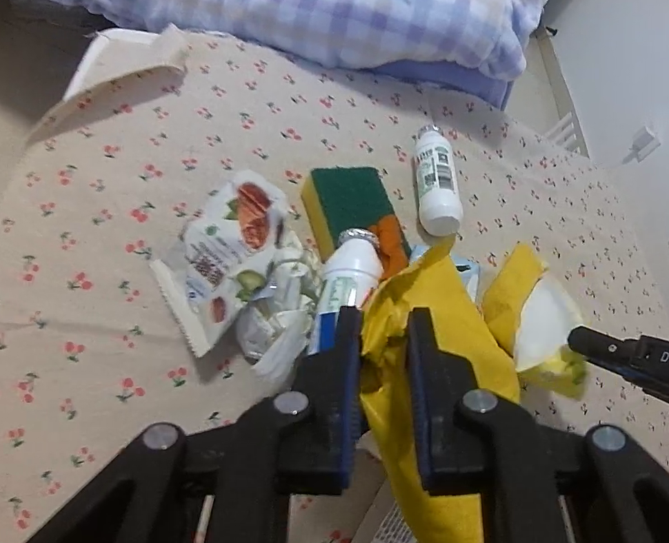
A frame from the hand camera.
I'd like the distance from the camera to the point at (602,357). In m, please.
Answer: 0.235 metres
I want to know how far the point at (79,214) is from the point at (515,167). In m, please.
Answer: 0.467 metres
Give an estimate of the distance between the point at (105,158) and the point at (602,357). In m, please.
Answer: 0.382 metres
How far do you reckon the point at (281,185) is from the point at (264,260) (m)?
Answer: 0.117 metres
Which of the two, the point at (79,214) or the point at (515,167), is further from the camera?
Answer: The point at (515,167)
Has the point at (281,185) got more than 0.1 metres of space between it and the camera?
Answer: Yes
